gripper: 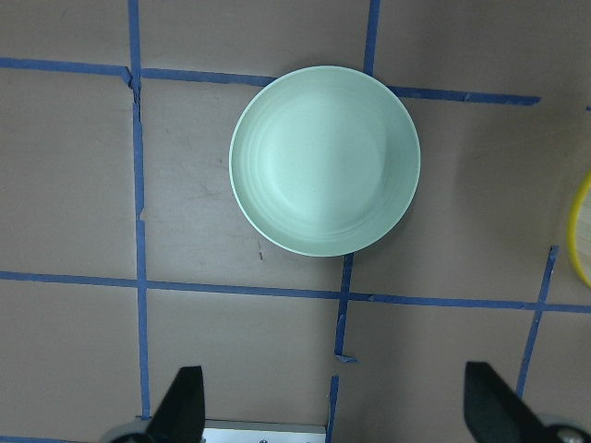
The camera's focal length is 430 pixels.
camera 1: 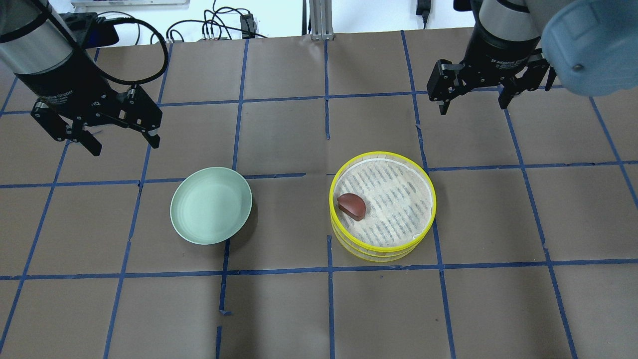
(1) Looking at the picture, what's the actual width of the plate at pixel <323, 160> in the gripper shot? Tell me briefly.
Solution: My estimate is 7.8in.
